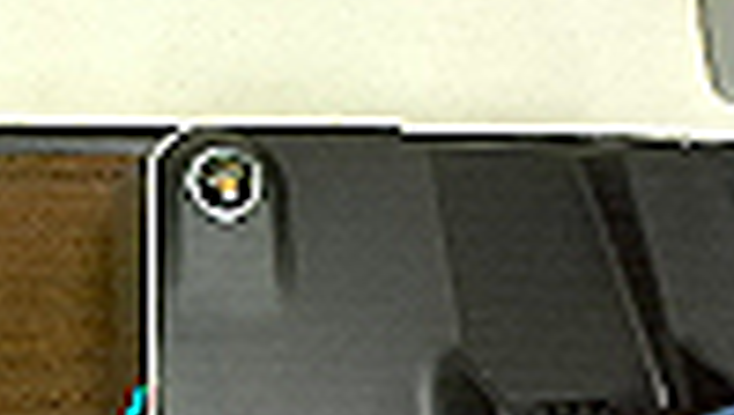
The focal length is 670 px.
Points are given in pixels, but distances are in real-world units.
d(the spot at pixel (396, 255), the spot at pixel (181, 166))	170 millimeters
the spot at pixel (700, 3) camera range	1072 millimeters
larger camera distance the spot at pixel (463, 174) or the spot at pixel (359, 329)	the spot at pixel (463, 174)
the spot at pixel (589, 48) observed depth	1020 millimeters
distance camera to the spot at pixel (715, 389)	556 millimeters
